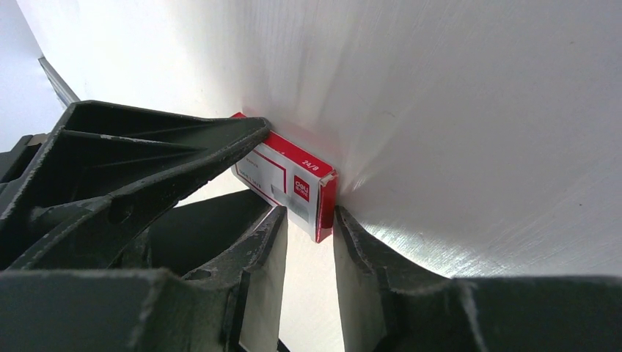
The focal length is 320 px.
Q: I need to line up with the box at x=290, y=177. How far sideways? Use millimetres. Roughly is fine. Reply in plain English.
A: 8 millimeters left to line up with the box at x=290, y=177.
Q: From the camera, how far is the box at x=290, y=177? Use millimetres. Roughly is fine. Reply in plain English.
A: 141 millimeters from the camera.
